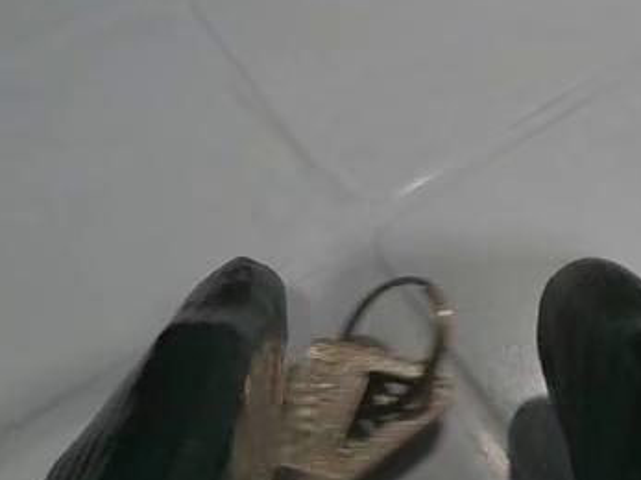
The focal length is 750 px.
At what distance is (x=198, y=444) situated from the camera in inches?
2.54

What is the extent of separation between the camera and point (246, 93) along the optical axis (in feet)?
0.581

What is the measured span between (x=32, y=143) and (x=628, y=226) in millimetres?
128

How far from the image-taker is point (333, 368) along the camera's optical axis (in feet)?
0.344

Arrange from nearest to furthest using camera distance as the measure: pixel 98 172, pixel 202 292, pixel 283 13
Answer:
pixel 202 292
pixel 98 172
pixel 283 13

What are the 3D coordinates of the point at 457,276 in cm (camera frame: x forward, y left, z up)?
(12.5, -2.3, -0.6)

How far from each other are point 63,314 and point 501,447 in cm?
7.7

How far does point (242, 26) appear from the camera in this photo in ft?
0.662

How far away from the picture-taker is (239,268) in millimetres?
103

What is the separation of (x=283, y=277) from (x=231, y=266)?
2.8 cm

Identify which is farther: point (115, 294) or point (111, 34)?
point (111, 34)

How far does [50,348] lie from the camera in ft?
0.416

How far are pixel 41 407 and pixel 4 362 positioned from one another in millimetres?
12

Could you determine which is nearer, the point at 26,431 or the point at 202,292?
the point at 202,292

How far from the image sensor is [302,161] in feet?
0.507

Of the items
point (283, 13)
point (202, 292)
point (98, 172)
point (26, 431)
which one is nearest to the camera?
point (202, 292)

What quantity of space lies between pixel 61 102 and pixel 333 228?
0.084 metres

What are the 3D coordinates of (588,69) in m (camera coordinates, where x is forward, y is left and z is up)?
(0.167, -0.061, 0.039)

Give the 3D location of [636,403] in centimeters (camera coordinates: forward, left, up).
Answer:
(6.9, -3.0, -1.6)

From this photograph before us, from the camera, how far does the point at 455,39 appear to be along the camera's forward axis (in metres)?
0.183

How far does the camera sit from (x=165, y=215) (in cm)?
14.7

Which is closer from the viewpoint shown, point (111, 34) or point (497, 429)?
point (497, 429)

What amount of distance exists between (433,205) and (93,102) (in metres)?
0.090
